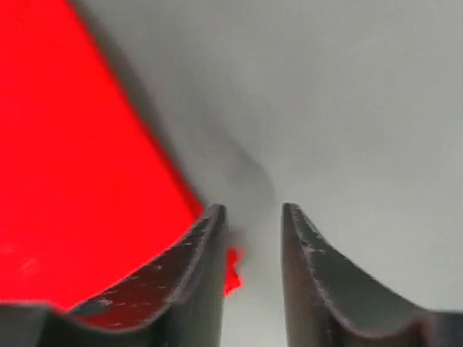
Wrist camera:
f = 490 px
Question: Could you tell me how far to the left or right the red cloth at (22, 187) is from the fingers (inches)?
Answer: left 2.9 inches

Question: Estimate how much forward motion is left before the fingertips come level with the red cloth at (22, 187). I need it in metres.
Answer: approx. 0.010 metres

